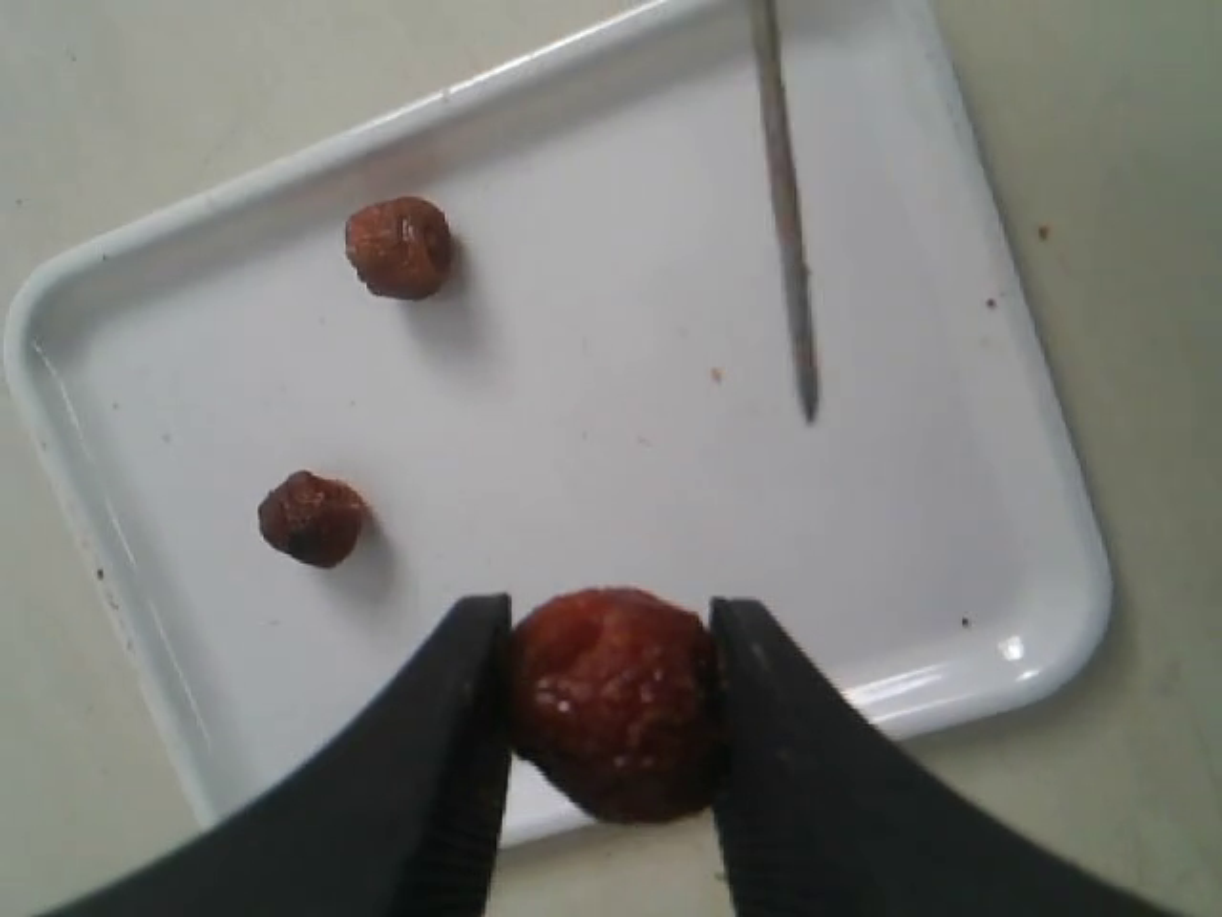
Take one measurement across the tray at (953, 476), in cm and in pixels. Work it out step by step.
Real span ≈ 26.2 cm
Opposite edges: (100, 590), (1024, 294)
Span in pixels = √((1024 - 100)² + (590 - 294)²) = 970 px
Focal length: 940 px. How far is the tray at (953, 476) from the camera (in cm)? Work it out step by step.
Depth = focal length × real span / span in pixels = 940 × 26.2 / 970 = 25.4 cm
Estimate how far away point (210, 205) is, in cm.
25.6
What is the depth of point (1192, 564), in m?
0.235
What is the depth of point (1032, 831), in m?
0.250
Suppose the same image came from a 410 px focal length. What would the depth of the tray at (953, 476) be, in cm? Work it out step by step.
Depth = focal length × real span / span in pixels = 410 × 26.2 / 970 = 11.1 cm
